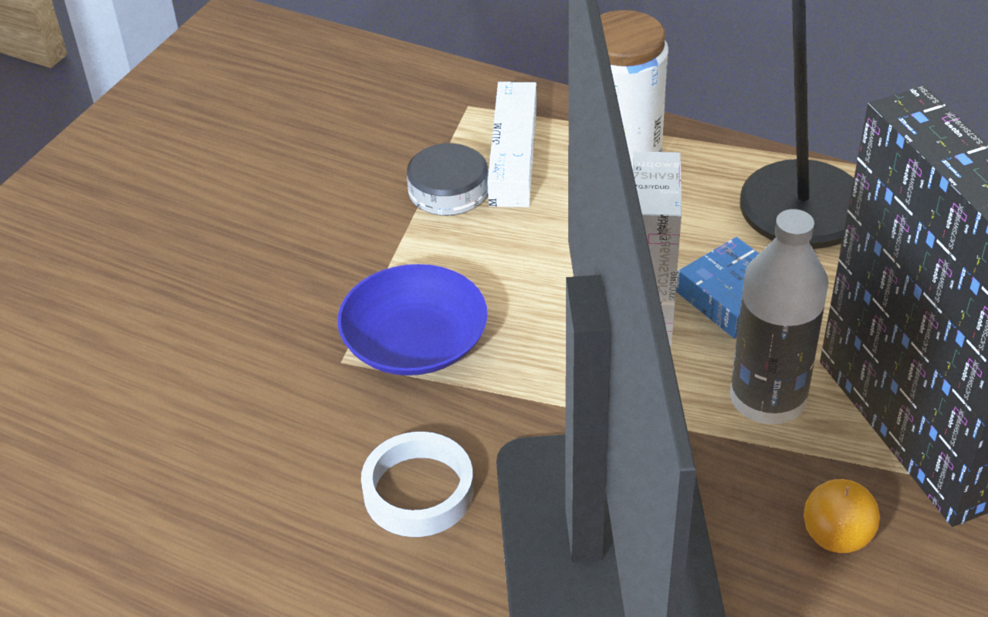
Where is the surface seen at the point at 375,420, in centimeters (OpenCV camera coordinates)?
(-10.7, 10.2, 130.1)

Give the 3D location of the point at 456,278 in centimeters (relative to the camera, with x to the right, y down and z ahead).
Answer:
(-3.6, -2.9, 138.4)

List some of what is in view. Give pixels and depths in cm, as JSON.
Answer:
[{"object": "box", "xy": [512, 145], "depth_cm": 151.9}, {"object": "bottle", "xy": [779, 324], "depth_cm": 119.3}]

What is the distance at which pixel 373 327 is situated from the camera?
137.6 cm

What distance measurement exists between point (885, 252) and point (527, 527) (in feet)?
1.21

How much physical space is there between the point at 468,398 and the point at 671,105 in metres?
1.58

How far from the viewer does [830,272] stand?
4.648 feet

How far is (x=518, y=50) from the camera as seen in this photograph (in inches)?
115.08

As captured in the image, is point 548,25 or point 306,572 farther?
point 548,25

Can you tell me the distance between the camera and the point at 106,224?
150.5cm

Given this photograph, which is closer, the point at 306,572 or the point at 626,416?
the point at 626,416

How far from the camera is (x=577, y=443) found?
1066mm

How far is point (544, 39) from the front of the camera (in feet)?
9.67

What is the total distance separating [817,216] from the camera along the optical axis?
1.45 m

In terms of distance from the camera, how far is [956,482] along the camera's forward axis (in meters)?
1.17

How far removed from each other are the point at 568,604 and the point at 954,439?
13.22 inches

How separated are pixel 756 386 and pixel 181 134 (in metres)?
0.73

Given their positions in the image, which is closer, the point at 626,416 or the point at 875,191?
the point at 626,416
